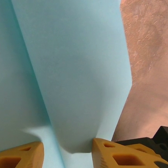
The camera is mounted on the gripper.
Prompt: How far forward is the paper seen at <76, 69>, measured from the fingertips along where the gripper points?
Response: approximately 0.3 inches

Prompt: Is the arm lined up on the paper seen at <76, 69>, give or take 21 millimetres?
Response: no

